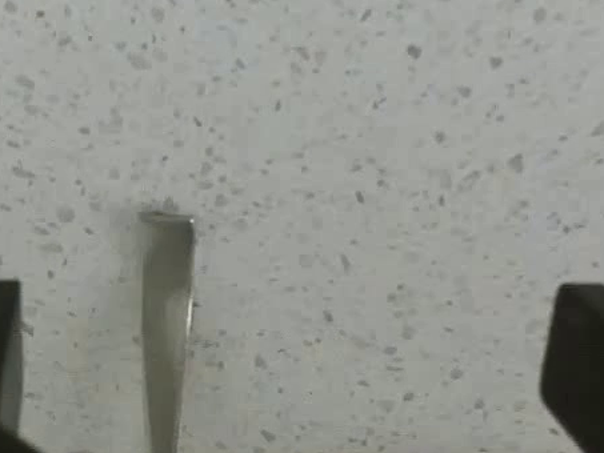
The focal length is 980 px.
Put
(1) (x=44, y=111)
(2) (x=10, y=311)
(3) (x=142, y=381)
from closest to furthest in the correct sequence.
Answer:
(2) (x=10, y=311) → (1) (x=44, y=111) → (3) (x=142, y=381)

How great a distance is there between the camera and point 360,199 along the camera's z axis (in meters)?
0.278

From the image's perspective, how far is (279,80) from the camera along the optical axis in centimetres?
26.4

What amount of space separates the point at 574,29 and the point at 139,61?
4.27 inches

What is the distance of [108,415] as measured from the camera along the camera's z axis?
0.314m

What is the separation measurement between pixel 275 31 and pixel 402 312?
90 millimetres

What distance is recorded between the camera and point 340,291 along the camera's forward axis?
29.1 centimetres

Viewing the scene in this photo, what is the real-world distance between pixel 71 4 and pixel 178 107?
1.59 inches

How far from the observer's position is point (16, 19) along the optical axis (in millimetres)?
259

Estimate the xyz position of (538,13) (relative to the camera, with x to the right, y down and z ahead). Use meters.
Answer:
(0.056, -0.052, 0.255)

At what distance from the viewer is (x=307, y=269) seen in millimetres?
288

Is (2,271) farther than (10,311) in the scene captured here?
Yes

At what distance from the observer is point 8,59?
26.4 centimetres

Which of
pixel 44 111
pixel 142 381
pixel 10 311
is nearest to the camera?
pixel 10 311

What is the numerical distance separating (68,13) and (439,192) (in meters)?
0.111

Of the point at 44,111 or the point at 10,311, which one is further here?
the point at 44,111

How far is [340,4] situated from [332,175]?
47mm

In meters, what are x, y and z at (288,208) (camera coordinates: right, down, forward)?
(-0.004, -0.005, 0.280)

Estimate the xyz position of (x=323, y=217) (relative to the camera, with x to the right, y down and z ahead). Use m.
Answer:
(0.005, -0.002, 0.281)

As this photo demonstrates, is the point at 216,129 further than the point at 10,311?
Yes

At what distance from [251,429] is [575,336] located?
0.168 metres

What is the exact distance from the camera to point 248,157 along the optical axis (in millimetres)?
274

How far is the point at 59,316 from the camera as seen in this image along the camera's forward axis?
29.9cm
